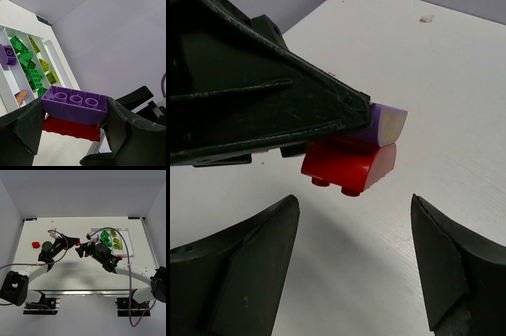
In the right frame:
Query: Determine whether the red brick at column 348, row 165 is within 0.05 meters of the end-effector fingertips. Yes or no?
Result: yes
